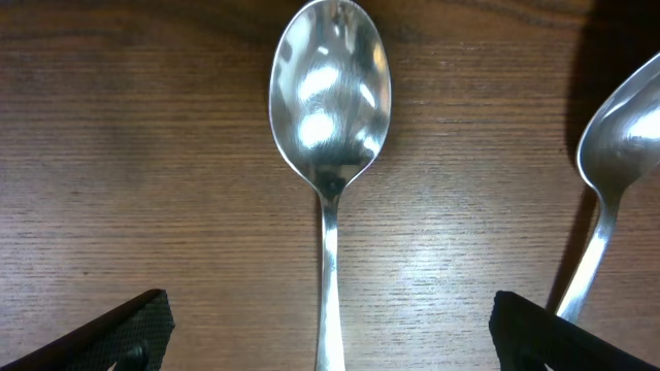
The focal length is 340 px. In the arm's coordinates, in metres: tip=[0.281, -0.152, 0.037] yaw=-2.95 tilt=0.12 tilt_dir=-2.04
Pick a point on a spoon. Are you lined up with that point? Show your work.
Spoon: at (620, 142)
Where the gripper would land: (319, 231)
Gap right in the image ≈ 0.107 m
Gap up in the image ≈ 0.039 m
Image right, in the arm's axes = (cos(yaw), sin(yaw)) = (cos(-2.95), sin(-2.95)) = (-0.982, -0.190)
Image up, in the arm's axes = (-sin(yaw), cos(yaw)) = (0.190, -0.982)
Move = gap right × image right + gap up × image up = 0.107 × (-0.982, -0.190) + 0.039 × (0.190, -0.982) = (-0.098, -0.059) m
New position = tip + move = (0.281, -0.152) + (-0.098, -0.059) = (0.183, -0.211) m
Distance to move = √((-0.098)² + (-0.059)²) = 0.114 m
Lined up (within 0.02 m)? 0.114 ≥ 0.02, so no
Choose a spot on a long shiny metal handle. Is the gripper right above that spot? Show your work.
Long shiny metal handle: at (331, 345)
Where the gripper would land: (319, 231)
Gap right in the image ≈ 0.005 m
Gap up in the image ≈ -0.063 m
Image right, in the arm's axes = (cos(yaw), sin(yaw)) = (cos(-2.95), sin(-2.95)) = (-0.982, -0.190)
Image up, in the arm's axes = (-sin(yaw), cos(yaw)) = (0.190, -0.982)
Move = gap right × image right + gap up × image up = 0.005 × (-0.982, -0.190) + (-0.063) × (0.190, -0.982) = (-0.017, 0.061) m
New position = tip + move = (0.281, -0.152) + (-0.017, 0.061) = (0.264, -0.091) m
Distance to move = √((-0.017)² + 0.061²) = 0.063 m
Lined up (within 0.02 m)? 0.063 ≥ 0.02, so no
